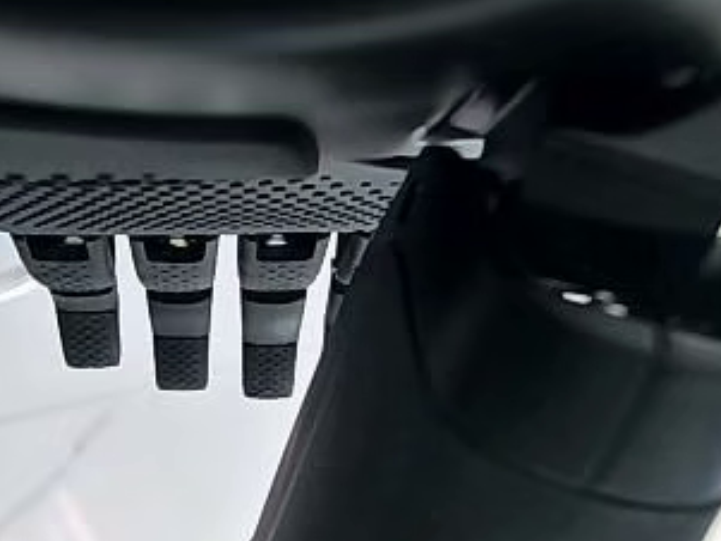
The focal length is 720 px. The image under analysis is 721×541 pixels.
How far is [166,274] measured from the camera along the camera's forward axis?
6.10 inches

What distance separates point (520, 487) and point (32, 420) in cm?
65.0

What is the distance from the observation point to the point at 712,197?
63mm

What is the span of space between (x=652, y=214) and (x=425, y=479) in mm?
30

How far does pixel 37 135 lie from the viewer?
2.53 inches

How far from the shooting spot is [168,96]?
61 mm

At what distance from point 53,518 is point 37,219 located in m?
0.665

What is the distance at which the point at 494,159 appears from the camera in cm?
6.6

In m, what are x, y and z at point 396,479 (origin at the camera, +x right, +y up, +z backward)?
(0.003, -0.020, -0.069)

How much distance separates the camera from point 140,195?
8.4 centimetres

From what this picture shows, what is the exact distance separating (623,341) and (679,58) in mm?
22

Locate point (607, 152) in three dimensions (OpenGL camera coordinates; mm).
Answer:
(19, 9, -62)

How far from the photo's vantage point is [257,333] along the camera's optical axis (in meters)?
0.177

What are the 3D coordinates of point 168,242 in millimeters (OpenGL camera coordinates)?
(-37, 5, -137)

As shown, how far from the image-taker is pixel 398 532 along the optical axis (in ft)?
0.229

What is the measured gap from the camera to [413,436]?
0.068 meters

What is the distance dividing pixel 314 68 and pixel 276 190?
32 millimetres
